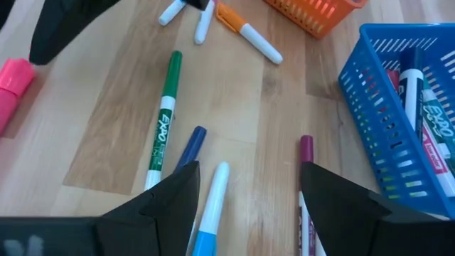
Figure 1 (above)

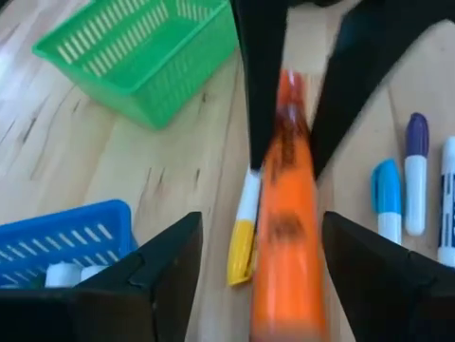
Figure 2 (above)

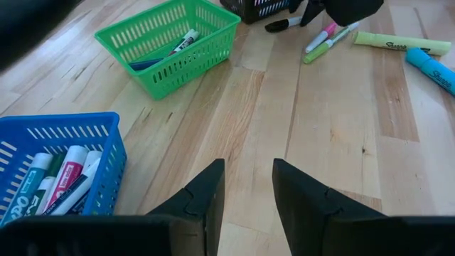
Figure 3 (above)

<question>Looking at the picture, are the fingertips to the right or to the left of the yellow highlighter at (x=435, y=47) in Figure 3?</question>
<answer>left</answer>
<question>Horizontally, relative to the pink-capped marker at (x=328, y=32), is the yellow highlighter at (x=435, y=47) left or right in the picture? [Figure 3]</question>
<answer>right</answer>
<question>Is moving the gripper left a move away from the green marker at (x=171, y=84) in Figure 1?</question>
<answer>no</answer>
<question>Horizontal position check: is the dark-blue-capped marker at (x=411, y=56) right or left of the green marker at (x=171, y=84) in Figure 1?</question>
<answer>right</answer>
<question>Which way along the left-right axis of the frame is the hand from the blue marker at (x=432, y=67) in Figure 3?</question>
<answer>left</answer>
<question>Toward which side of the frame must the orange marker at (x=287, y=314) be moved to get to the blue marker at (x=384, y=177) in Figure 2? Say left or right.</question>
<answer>right</answer>
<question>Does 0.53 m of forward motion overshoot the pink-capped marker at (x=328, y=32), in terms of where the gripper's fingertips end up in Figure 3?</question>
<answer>yes</answer>
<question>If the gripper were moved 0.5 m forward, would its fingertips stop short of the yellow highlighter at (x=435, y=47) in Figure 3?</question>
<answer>no</answer>
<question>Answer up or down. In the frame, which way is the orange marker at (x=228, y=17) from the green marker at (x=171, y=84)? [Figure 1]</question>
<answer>up</answer>
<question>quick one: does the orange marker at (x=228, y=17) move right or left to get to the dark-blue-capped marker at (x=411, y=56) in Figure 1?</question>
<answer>right</answer>
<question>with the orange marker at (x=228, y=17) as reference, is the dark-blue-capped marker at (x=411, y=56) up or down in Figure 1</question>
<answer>down</answer>
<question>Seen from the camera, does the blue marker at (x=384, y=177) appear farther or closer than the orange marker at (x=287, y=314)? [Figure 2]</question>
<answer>farther</answer>
